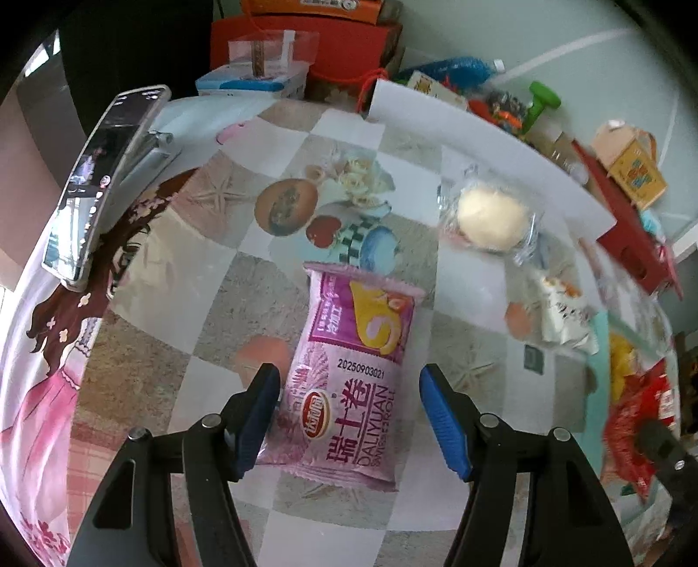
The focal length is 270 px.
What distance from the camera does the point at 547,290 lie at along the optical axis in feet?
0.57

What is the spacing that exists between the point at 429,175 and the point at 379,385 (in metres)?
0.19

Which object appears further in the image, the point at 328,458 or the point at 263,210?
the point at 263,210

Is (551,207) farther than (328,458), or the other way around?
(551,207)

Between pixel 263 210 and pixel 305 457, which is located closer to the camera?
pixel 305 457

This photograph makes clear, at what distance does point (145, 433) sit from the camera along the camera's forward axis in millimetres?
60

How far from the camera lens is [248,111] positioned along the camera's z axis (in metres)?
0.22

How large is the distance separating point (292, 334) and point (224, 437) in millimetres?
75

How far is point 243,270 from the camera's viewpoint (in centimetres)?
14.6

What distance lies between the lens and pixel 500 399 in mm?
145

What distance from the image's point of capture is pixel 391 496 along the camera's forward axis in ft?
0.37

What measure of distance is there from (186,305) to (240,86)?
31.0cm

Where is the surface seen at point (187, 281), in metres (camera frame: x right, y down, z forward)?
(-0.090, -0.010, 0.131)

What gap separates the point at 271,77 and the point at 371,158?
0.697 ft

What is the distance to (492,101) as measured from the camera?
1.170ft

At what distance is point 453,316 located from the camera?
16.1cm

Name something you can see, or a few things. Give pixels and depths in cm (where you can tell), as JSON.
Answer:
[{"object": "table", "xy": [210, 305], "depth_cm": 13.3}, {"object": "clear-wrapped pale round bun", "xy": [491, 218]}, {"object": "pink Swiss-roll packet", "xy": [349, 384], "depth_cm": 10.1}, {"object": "phone", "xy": [100, 183]}, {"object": "white packet", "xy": [563, 314], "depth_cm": 16.2}]

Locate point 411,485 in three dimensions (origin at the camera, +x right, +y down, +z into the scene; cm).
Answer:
(3.4, 10.0, 11.7)
